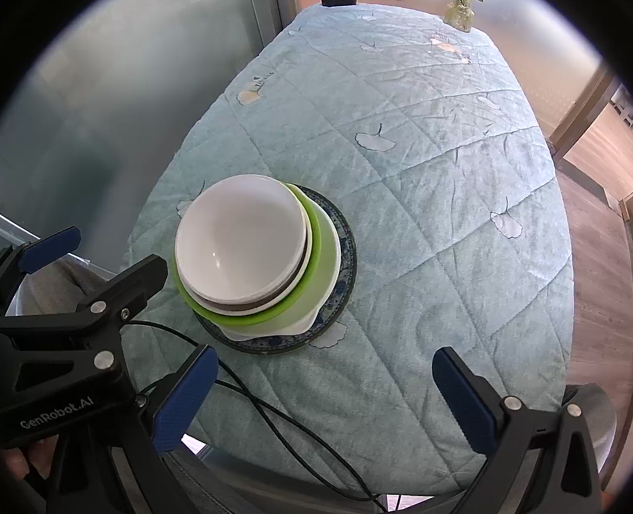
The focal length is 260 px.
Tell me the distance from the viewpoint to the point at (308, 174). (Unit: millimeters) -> 257
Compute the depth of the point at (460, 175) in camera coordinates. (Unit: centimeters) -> 24.4
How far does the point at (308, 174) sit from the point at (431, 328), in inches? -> 7.6
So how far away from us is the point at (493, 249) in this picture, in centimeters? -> 21.3
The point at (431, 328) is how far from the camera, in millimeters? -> 198
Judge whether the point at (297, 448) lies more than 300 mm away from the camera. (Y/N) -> N.
